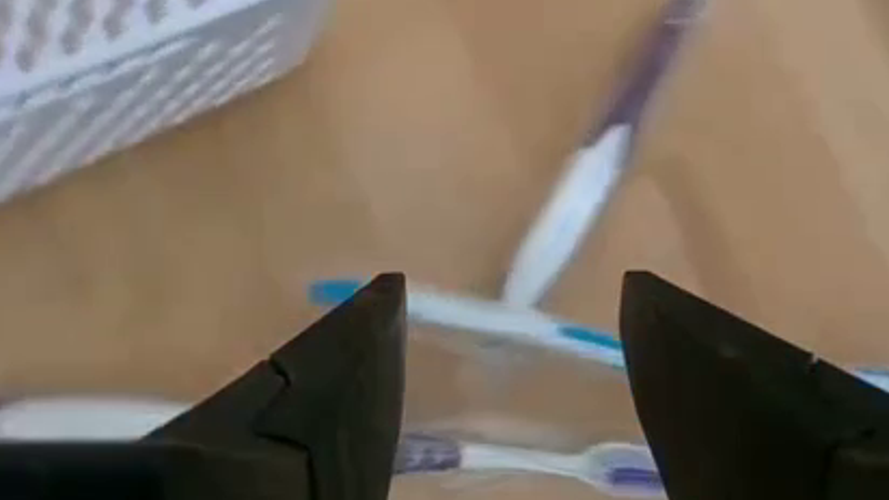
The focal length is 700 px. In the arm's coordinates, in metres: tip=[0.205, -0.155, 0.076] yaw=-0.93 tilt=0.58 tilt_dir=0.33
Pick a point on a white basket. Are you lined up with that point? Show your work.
White basket: pixel (9, 5)
Spot straight below the gripper: (427, 304)
Gap right in the image ~ -0.105 m
Gap up in the image ~ 0.071 m
Image right, in the arm's axes = (cos(yaw), sin(yaw)) = (cos(-0.93), sin(-0.93)) = (0.598, -0.802)
Image up, in the arm's axes = (-sin(yaw), cos(yaw)) = (0.802, 0.598)
Move = gap right * image right + gap up * image up = -0.105 * (0.598, -0.802) + 0.071 * (0.802, 0.598) = (-0.006, 0.127) m
Goal = tip + move = (0.205, -0.155) + (-0.006, 0.127) = (0.199, -0.028) m
Length of the move = sqrt((-0.006)**2 + 0.127**2) = 0.127 m
Lined up (within 0.02 m)? 0.127 >= 0.02, so no
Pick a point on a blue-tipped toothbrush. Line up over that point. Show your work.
Blue-tipped toothbrush: pixel (484, 317)
Spot straight below the gripper: (427, 304)
Gap right in the image ~ 0.015 m
Gap up in the image ~ -0.004 m
Image right, in the arm's axes = (cos(yaw), sin(yaw)) = (cos(-0.93), sin(-0.93)) = (0.598, -0.802)
Image up, in the arm's axes = (-sin(yaw), cos(yaw)) = (0.802, 0.598)
Move = gap right * image right + gap up * image up = 0.015 * (0.598, -0.802) + (-0.004) * (0.802, 0.598) = (0.006, -0.014) m
Goal = tip + move = (0.205, -0.155) + (0.006, -0.014) = (0.211, -0.169) m
Length of the move = sqrt(0.006**2 + (-0.014)**2) = 0.015 m
Lined up before the move (within 0.02 m)? 0.015 < 0.02, so yes
